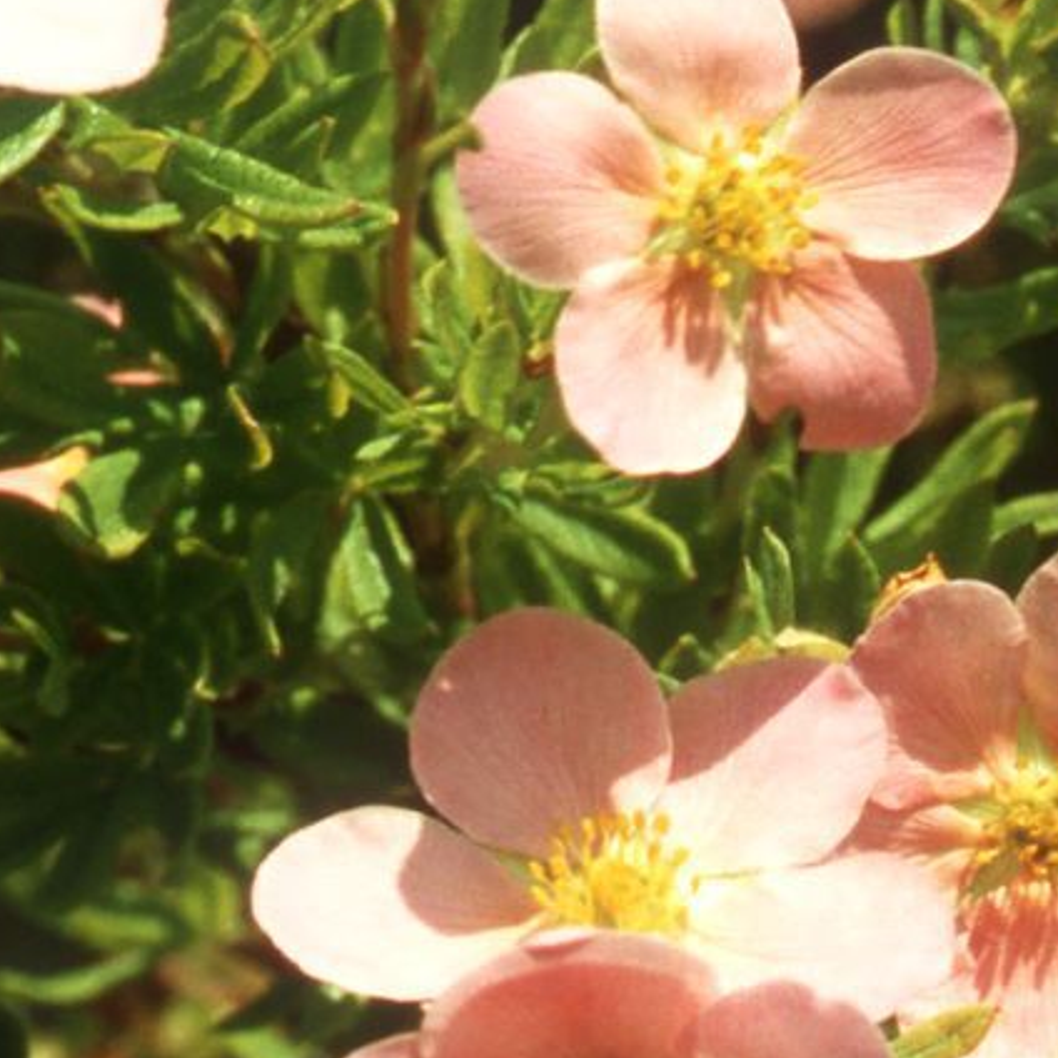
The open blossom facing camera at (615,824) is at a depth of 23.0 centimetres.
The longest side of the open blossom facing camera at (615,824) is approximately 3.0 centimetres.
